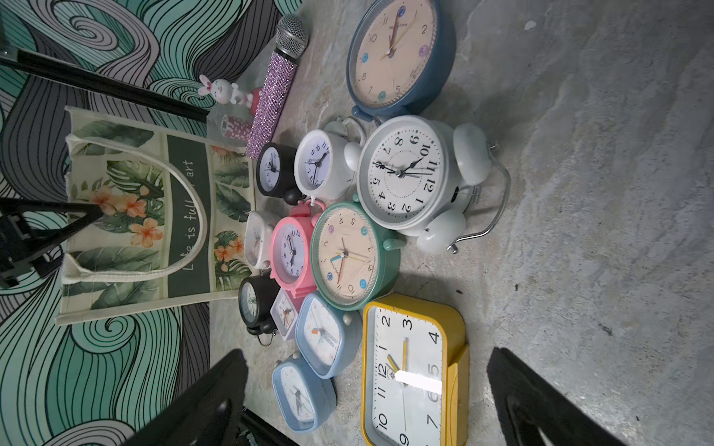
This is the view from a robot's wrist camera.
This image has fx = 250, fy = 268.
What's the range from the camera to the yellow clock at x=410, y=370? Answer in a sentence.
In this image, the depth of the yellow clock at x=410, y=370 is roughly 10.2in.

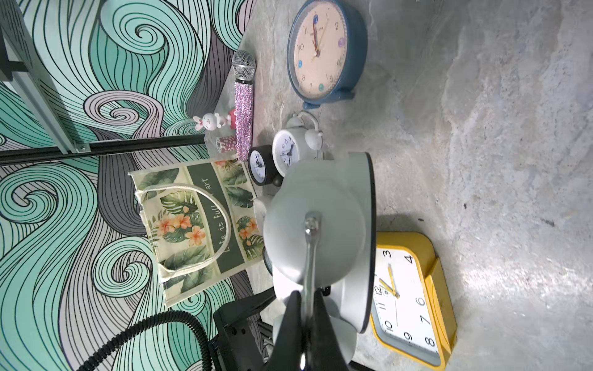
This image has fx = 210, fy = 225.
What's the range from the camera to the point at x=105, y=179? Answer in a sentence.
In this image, the depth of the point at x=105, y=179 is roughly 27.5in.

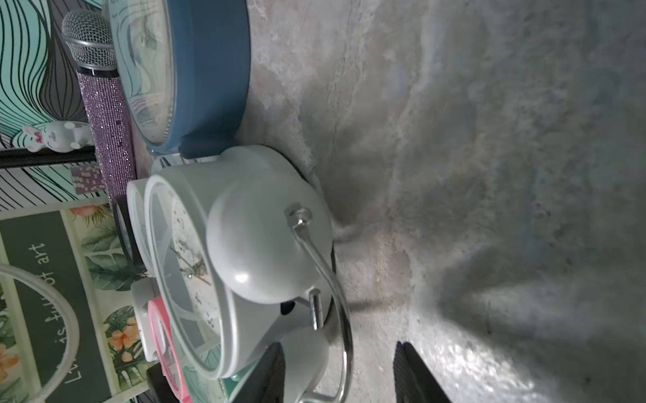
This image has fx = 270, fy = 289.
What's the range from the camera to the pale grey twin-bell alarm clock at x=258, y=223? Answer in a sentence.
In this image, the depth of the pale grey twin-bell alarm clock at x=258, y=223 is roughly 3.7in.

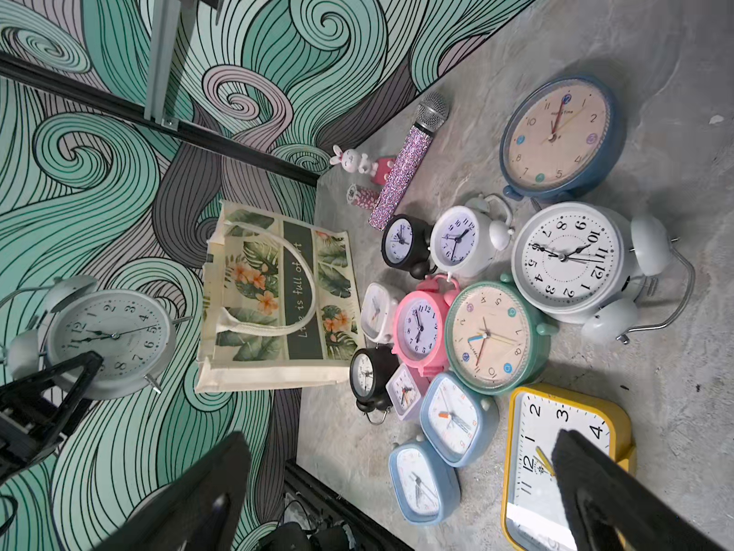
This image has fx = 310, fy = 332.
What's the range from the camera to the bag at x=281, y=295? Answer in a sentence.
In this image, the depth of the bag at x=281, y=295 is roughly 22.7in.

